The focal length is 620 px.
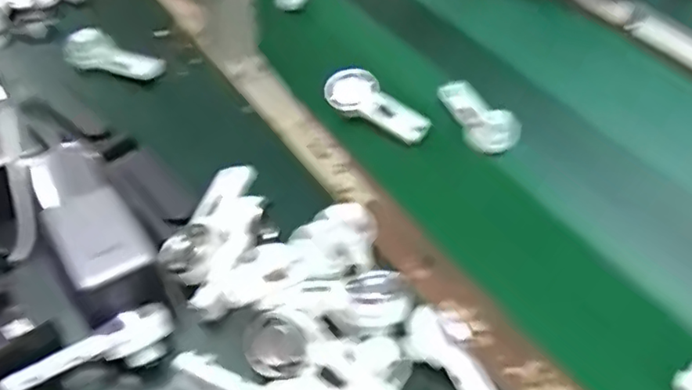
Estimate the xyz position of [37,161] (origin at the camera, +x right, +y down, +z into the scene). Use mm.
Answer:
(-217, -23, 432)

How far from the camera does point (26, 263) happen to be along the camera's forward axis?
0.394 meters

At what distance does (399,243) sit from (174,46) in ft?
1.070

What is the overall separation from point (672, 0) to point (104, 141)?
2.237 ft

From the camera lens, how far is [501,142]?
55.4 cm

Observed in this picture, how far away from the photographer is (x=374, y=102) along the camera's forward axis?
0.555m

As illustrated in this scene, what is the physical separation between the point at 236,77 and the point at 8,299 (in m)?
0.298

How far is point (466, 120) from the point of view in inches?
22.32

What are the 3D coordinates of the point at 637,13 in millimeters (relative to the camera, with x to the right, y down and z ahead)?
(348, -216, 734)

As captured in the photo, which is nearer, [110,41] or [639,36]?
[110,41]

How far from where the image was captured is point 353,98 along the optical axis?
55.4 centimetres

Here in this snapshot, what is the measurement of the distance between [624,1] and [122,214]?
64.0cm

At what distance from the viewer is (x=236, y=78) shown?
0.590 m

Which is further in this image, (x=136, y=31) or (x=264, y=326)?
(x=136, y=31)

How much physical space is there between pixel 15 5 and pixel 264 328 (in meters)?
0.492

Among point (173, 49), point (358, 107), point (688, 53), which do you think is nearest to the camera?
point (358, 107)

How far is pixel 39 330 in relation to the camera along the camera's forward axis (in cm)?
36.6

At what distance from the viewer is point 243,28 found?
0.579 meters

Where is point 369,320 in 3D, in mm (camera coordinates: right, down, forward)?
(13, 73, 359)

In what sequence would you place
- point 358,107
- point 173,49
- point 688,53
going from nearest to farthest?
point 358,107 → point 173,49 → point 688,53

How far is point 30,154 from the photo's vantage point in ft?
1.402

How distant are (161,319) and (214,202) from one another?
0.322 ft
